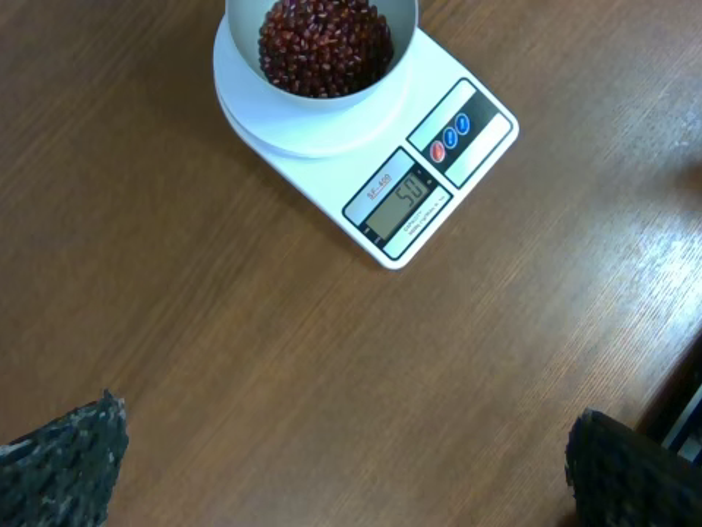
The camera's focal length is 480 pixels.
How far left or right of the fingertips is the bowl at column 244, row 34?
Options: 0.073 meters to the left | 0.073 meters to the right
Answer: 0.073 meters to the left
How far left or right of the fingertips is the scale at column 385, row 160?
Options: 0.022 meters to the right | 0.022 meters to the left
Answer: 0.022 meters to the right
After going 0.1 meters forward, am I still short of the bowl at column 244, row 34?
Options: Yes | No
Answer: Yes
Along the approach direction, how far is the scale at column 385, row 160 past the fingertips?
Options: 0.059 meters | 0.279 meters | 0.128 meters | 0.027 meters
Answer: 0.279 meters
